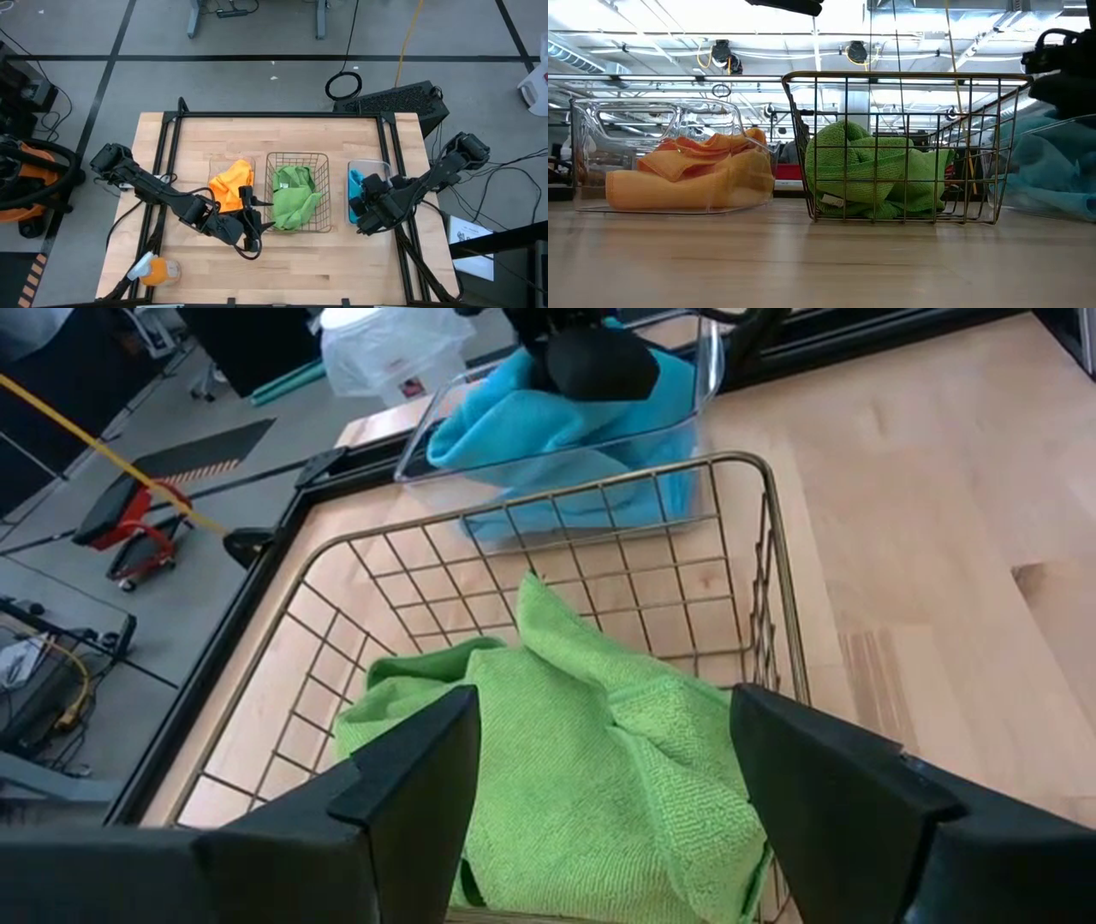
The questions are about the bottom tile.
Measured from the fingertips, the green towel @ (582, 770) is 7.3 inches away.
